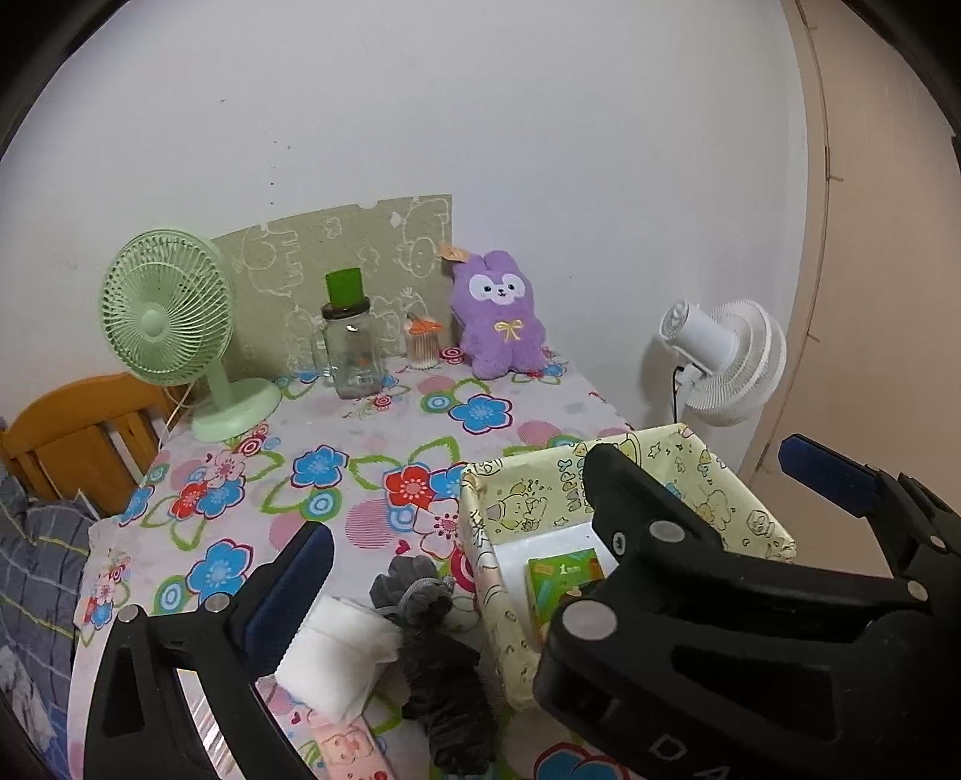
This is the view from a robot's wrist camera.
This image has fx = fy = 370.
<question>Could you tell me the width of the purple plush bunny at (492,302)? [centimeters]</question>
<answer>11.8</answer>
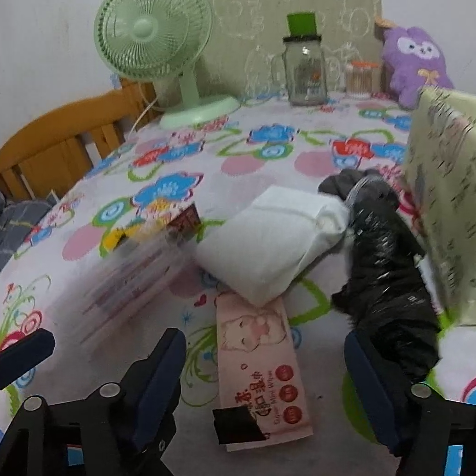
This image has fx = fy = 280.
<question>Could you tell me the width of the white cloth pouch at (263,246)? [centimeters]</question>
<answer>8.6</answer>
